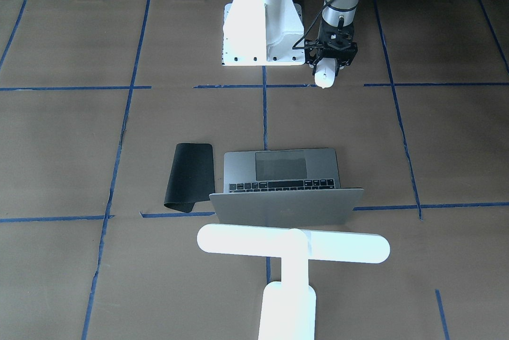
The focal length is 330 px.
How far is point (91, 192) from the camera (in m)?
0.841
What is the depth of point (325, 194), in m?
0.650
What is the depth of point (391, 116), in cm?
97.2
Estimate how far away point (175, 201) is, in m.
0.824
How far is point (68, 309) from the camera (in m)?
0.724
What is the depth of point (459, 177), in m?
0.895
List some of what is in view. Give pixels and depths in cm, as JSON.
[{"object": "white desk lamp", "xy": [288, 308], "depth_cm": 42.2}]
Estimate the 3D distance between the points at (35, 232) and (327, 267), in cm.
71.0
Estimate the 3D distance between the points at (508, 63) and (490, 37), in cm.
12.0
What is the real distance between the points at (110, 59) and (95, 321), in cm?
75.4
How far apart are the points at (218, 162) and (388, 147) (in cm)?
47.7
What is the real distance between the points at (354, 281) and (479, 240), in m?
0.343
